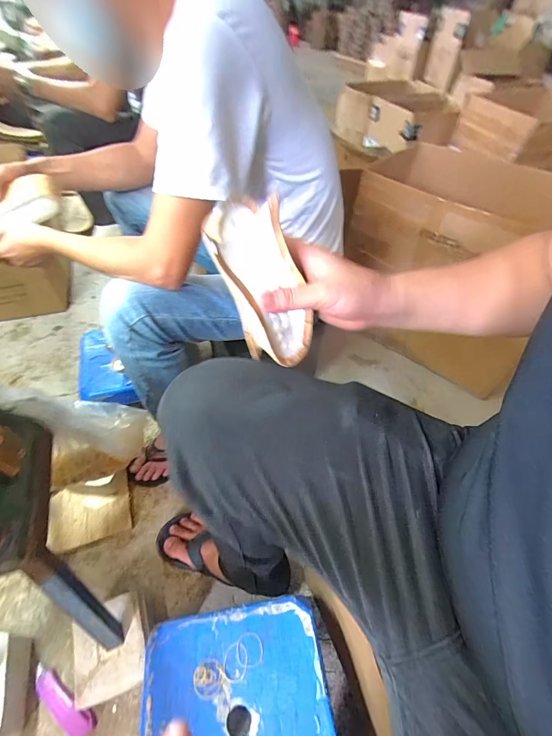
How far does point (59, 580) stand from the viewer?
0.479 meters

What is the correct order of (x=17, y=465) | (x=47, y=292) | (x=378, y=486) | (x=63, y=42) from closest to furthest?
(x=378, y=486), (x=17, y=465), (x=63, y=42), (x=47, y=292)

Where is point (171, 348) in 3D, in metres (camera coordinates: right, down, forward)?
(-0.184, -0.034, 0.597)

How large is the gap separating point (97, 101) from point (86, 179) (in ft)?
1.982

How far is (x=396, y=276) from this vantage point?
0.371 metres

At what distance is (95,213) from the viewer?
1.160 m

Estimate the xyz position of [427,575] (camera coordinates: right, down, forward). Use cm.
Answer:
(14.5, 19.8, 32.5)

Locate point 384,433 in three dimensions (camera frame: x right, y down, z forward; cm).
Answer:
(12.0, 7.2, 37.5)

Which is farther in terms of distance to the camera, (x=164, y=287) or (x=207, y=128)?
(x=164, y=287)

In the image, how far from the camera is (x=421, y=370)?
1150 millimetres

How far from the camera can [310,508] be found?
1.170 feet

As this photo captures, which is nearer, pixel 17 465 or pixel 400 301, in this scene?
pixel 400 301

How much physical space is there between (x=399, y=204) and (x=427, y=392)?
23.07 inches

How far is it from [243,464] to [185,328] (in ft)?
1.024

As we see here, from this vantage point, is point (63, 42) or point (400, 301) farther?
point (63, 42)

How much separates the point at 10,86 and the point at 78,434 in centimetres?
114.1

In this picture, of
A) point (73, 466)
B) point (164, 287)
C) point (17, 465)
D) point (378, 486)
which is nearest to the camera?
point (378, 486)

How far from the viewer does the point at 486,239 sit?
89.6 cm

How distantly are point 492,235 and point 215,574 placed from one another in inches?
40.94

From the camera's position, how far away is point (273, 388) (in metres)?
0.380

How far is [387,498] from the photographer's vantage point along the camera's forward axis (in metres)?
0.352

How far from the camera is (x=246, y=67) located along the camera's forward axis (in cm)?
39.5

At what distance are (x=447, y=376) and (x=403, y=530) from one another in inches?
35.90
